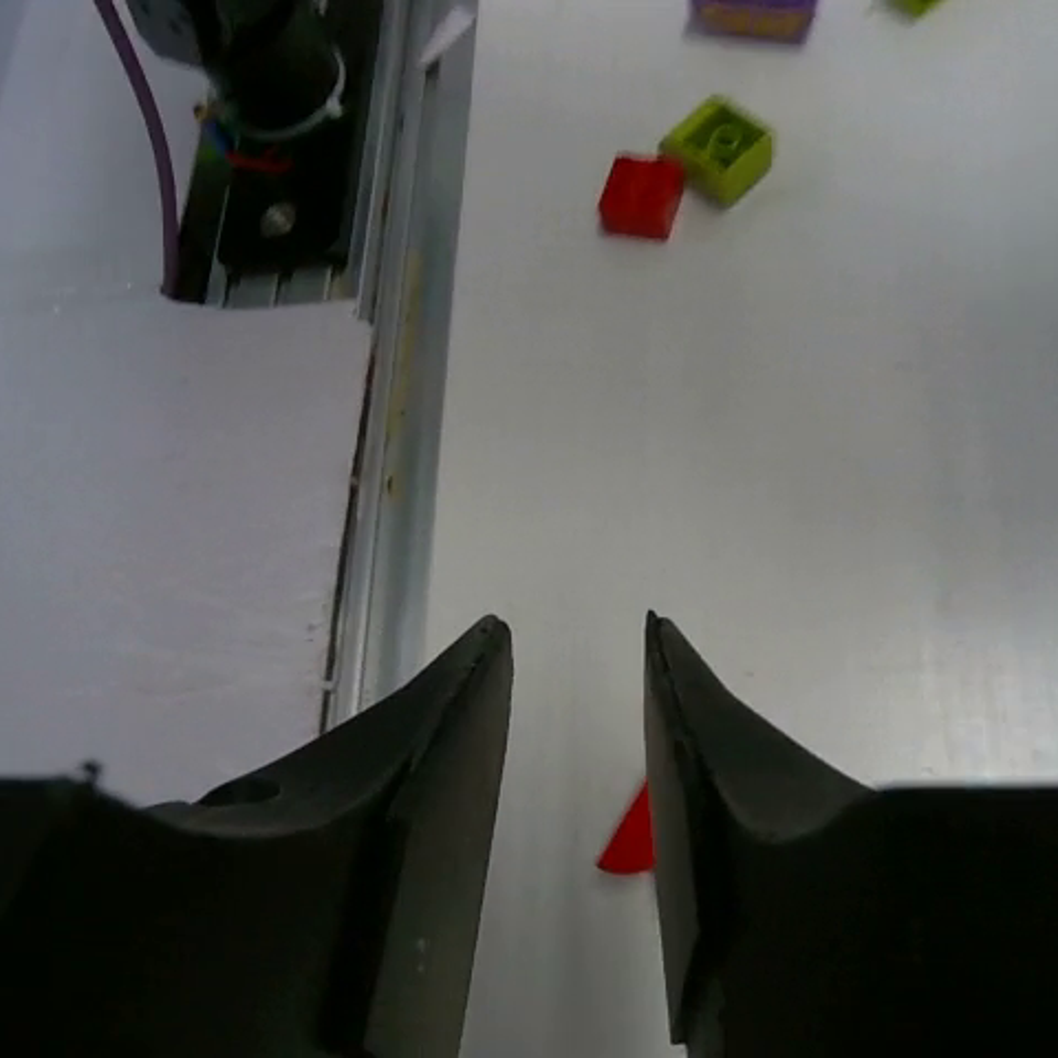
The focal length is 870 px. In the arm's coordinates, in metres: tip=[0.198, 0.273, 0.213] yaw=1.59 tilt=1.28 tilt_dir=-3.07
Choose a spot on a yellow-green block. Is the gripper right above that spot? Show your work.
Yellow-green block: at (724, 144)
Spot straight below the gripper: (673, 776)
Error right in the image ≈ 0.031 m
Error up in the image ≈ 0.281 m
Image right, in the arm's axes = (cos(yaw), sin(yaw)) = (cos(1.59), sin(1.59)) = (-0.019, 1.000)
Image up, in the arm's axes = (-sin(yaw), cos(yaw)) = (-1.000, -0.019)
Move = error right * image right + error up * image up = 0.031 * (-0.019, 1.000) + 0.281 * (-1.000, -0.019) = (-0.282, 0.026) m
Target = tip + move = (0.198, 0.273) + (-0.282, 0.026) = (-0.084, 0.299) m
Distance to move = sqrt((-0.282)^2 + 0.026^2) = 0.283 m
Lined up (within 0.02 m)? 0.283 >= 0.02, so no
